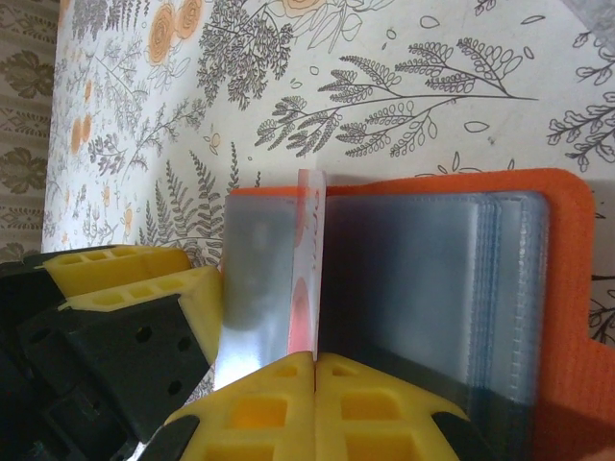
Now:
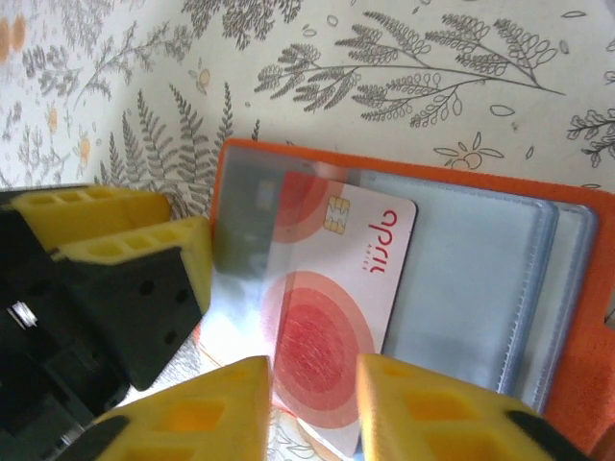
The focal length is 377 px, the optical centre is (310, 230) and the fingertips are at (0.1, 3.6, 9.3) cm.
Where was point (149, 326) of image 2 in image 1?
[149, 376]
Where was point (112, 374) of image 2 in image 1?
[117, 425]
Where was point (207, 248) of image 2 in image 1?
[214, 296]
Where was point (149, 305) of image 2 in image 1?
[147, 353]
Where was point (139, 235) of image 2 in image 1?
[145, 285]
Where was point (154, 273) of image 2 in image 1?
[150, 319]
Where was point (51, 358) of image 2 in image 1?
[50, 406]
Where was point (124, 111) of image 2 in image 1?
[157, 180]
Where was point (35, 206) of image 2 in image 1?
[62, 266]
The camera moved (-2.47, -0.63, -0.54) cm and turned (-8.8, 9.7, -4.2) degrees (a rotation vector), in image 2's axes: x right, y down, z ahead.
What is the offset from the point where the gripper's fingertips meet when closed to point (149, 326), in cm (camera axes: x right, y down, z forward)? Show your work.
Match in image 1: (149, 376)
Lens distortion: small
With the camera's turn undone = (149, 376) rotated by (8.8, -9.7, 4.2) degrees = (68, 308)
Shift in x = 68 - 149 = -81 px
Pixels from centre = 68 - 310 = -242 px
Depth = (focal length · move right - pixels from centre · move ahead) / shift = (377 · (-2.47) - (-242) · (-0.54)) / (-81) = (-931.19 - 130.68) / (-81) = -1061.87 / (-81) = 13.1 cm
Right of the camera = (x - centre x) · depth / focal length = (149 - 310) · 13.1 / 377 = -5.6 cm
Down from the camera = (y - centre y) · depth / focal length = (326 - 230) · 13.1 / 377 = 3.3 cm
From the fingertips = (right, down, depth) - fingertips = (-5.6, 3.3, 13.1) - (0.1, 3.6, 9.3) = (-5.7, -0.3, 3.8) cm
Would closing now pinch that exact spot? no
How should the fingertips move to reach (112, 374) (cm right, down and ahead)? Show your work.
Match in image 1: (117, 425)
Lens distortion: small
With the camera's turn undone = (117, 425) rotated by (8.8, -9.7, 4.2) degrees = (32, 356)
Shift in x = 32 - 112 = -80 px
Pixels from centre = 32 - 310 = -278 px
Depth = (focal length · move right - pixels from centre · move ahead) / shift = (377 · (-2.47) - (-278) · (-0.54)) / (-80) = (-931.19 - 150.12) / (-80) = -1081.31 / (-80) = 13.5 cm
Right of the camera = (x - centre x) · depth / focal length = (112 - 310) · 13.5 / 377 = -7.1 cm
Down from the camera = (y - centre y) · depth / focal length = (374 - 230) · 13.5 / 377 = 5.2 cm
From the fingertips = (right, down, depth) - fingertips = (-7.1, 5.2, 13.5) - (0.1, 3.6, 9.3) = (-7.2, 1.6, 4.2) cm
Would closing now pinch that exact spot? no
